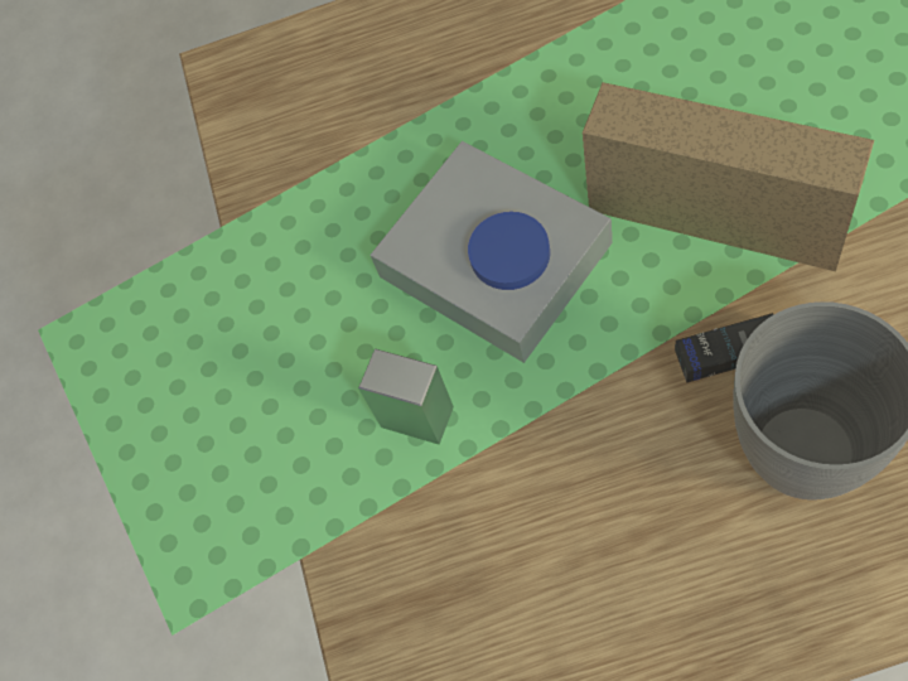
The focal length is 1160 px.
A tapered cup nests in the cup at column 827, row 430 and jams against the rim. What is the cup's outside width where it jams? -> 8 centimetres
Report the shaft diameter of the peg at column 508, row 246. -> 5 centimetres
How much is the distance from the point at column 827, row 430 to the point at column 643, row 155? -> 18 centimetres
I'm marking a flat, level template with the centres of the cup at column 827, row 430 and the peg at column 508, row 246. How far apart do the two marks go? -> 20 centimetres
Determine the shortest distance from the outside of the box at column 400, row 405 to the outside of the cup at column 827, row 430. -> 16 centimetres
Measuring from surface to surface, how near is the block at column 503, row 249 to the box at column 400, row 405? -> 5 centimetres
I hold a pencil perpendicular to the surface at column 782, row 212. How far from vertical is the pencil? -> 90 degrees
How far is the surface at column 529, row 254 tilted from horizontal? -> 0 degrees
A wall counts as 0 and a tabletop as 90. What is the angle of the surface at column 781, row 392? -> 17 degrees
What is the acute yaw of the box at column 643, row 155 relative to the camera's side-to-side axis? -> 21 degrees
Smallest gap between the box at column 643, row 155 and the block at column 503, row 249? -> 1 centimetre
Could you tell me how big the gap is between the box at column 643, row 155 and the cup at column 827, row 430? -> 7 centimetres
